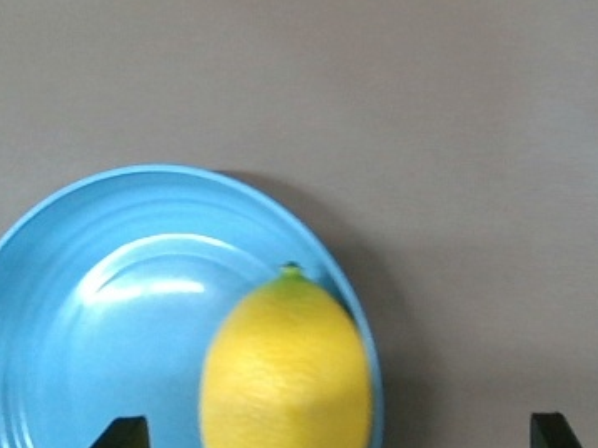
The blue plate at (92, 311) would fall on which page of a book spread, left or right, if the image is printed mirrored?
Right.

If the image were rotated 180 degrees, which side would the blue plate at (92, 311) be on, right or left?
Right.

